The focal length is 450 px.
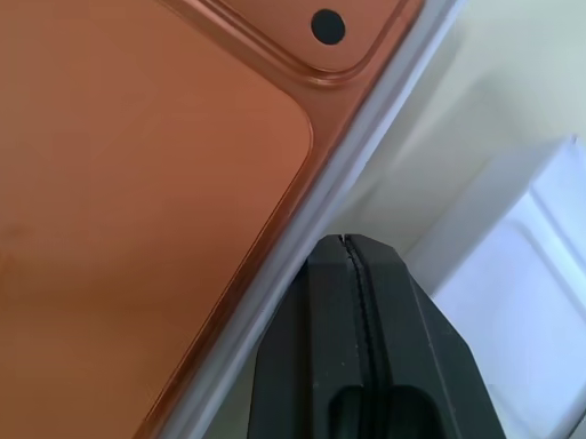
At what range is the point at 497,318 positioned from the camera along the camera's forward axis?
0.104 m

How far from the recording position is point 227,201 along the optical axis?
0.255ft

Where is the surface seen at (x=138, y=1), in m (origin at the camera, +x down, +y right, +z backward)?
(-0.038, -0.027, -0.078)

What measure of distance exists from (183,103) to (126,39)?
1.5 cm

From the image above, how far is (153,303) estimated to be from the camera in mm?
74

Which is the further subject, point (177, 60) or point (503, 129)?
point (503, 129)

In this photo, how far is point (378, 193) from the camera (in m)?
0.108

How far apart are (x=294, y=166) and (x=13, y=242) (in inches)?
1.87

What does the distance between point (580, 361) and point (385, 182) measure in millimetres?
68

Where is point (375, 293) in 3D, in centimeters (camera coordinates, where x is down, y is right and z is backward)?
(1.1, 1.2, -6.8)

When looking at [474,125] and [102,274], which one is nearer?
[102,274]

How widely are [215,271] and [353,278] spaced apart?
0.077 ft

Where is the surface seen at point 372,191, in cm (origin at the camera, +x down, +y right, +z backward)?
(-0.7, 1.9, -10.8)

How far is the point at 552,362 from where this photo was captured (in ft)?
0.359

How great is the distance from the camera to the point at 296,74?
8.3 centimetres

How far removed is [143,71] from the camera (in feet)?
0.254

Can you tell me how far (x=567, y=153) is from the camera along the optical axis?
0.101 m

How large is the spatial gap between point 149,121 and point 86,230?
0.068 feet

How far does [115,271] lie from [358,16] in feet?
0.208

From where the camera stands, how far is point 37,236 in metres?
0.073
